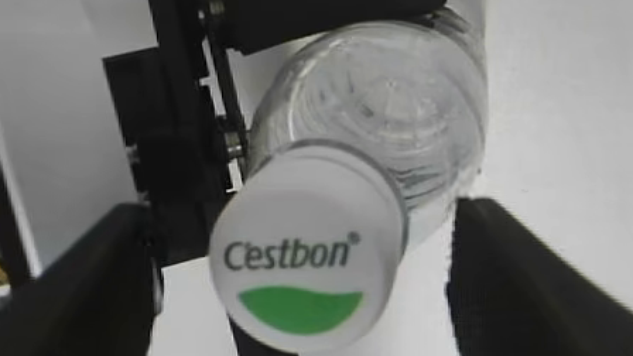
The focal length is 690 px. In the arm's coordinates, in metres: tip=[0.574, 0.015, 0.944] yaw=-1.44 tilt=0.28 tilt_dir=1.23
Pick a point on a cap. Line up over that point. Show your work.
Cap: at (307, 269)
Going straight down, the gripper lands at: (303, 252)
Offset right in the picture ≈ 0.002 m
Offset up in the picture ≈ 0.002 m
Picture right, in the arm's axes = (cos(yaw), sin(yaw)) = (cos(-1.44), sin(-1.44)) = (0.130, -0.991)
Picture up, in the arm's axes = (-sin(yaw), cos(yaw)) = (0.991, 0.130)
Move = offset right * picture right + offset up * picture up = 0.002 * (0.130, -0.991) + 0.002 * (0.991, 0.130) = (0.002, -0.002) m
Target = tip + move = (0.574, 0.015) + (0.002, -0.002) = (0.576, 0.013) m
Length of the move = sqrt(0.002^2 + (-0.002)^2) = 0.003 m
Lined up before the move (within 0.02 m)? 0.003 < 0.02, so yes
